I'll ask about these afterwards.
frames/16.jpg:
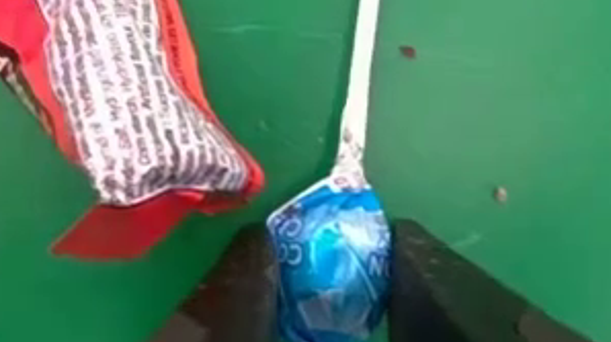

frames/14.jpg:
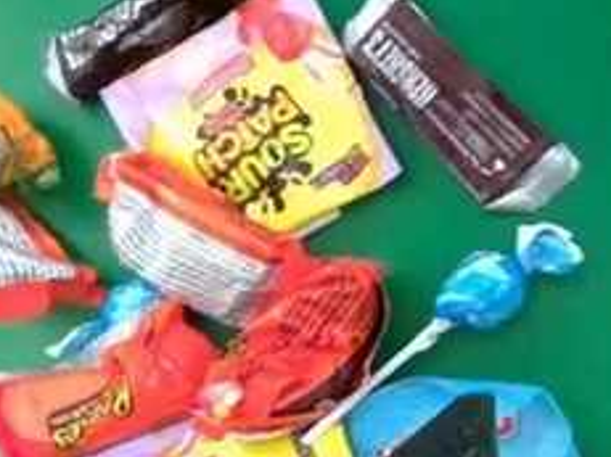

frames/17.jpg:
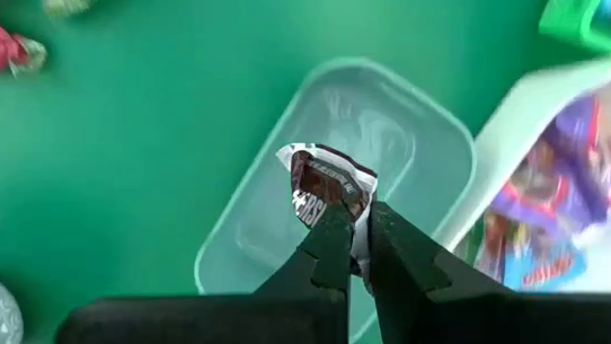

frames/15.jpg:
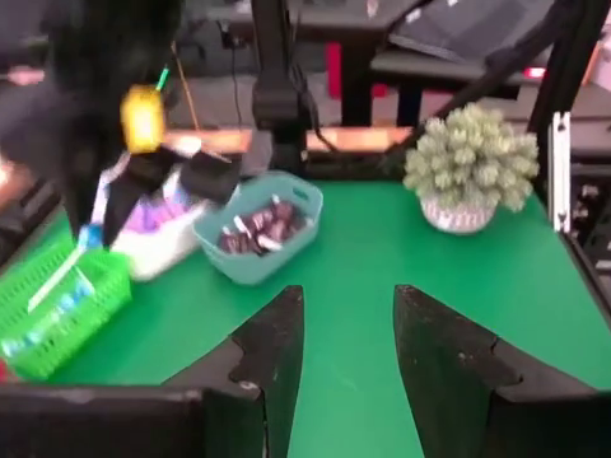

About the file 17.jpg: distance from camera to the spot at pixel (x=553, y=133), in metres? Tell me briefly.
That's 0.201 metres.

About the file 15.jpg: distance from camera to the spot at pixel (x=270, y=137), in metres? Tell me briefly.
It's roughly 0.630 metres from the lens.

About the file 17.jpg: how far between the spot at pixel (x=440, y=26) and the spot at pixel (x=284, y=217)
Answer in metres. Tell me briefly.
Approximately 0.160 metres.

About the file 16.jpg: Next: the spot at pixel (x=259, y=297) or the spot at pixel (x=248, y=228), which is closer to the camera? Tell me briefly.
The spot at pixel (x=259, y=297) is in front.

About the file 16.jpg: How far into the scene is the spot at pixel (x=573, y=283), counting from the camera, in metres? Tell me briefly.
Somewhere near 0.117 metres.

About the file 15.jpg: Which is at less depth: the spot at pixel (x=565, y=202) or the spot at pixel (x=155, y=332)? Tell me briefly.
That would be the spot at pixel (x=155, y=332).

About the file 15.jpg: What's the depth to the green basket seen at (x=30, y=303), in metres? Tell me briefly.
That's 0.462 metres.

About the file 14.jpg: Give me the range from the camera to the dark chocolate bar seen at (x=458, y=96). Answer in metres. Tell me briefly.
Estimated at 0.258 metres.

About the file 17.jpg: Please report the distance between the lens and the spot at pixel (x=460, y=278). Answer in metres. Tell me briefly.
Approximately 0.062 metres.

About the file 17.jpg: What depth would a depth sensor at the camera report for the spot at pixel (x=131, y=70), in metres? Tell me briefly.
Looks like 0.223 metres.

